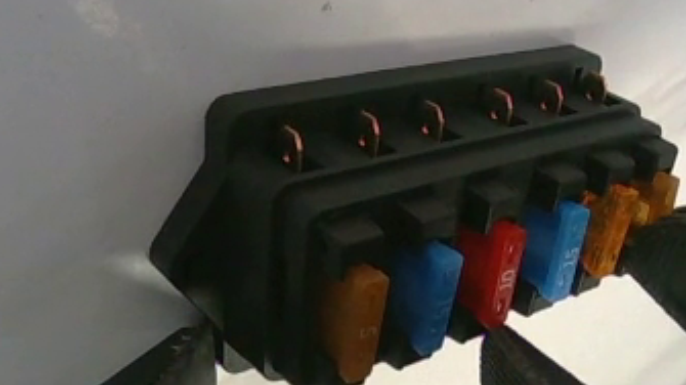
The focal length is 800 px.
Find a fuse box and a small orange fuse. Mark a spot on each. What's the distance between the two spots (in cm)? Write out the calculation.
Fuse box: at (367, 218), depth ≈ 12.3 cm
Small orange fuse: at (353, 306), depth ≈ 12.0 cm
Gap across the image ≈ 1.3 cm
Depth gap = 12.3 - 12.0 = 0.3 cm
Distance = √(gap across the image² + depth gap²) = √(1.3² + 0.3²) = 1.3 cm
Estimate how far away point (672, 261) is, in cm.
15.8
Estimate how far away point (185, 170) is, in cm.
13.4
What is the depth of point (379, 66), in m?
0.15
